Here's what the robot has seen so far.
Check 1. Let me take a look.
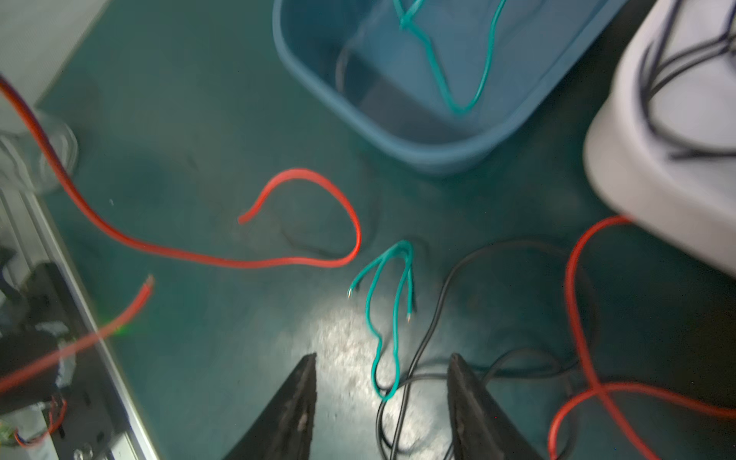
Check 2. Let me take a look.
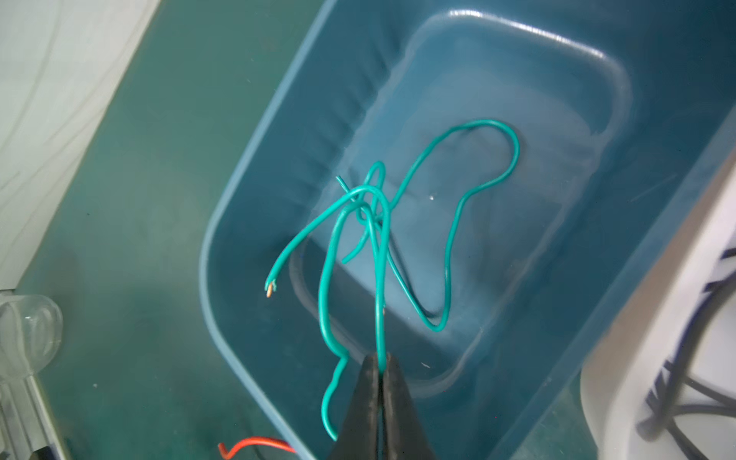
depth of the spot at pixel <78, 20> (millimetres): 284
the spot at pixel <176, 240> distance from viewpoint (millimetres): 244
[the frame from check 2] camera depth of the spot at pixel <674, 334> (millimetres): 73
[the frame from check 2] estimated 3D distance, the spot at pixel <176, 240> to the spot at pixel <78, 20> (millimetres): 268
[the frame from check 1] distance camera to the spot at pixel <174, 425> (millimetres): 213
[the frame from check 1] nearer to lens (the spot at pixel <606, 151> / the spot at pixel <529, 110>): spot at pixel <529, 110>
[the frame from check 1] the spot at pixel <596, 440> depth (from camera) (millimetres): 139
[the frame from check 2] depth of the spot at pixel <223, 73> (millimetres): 247
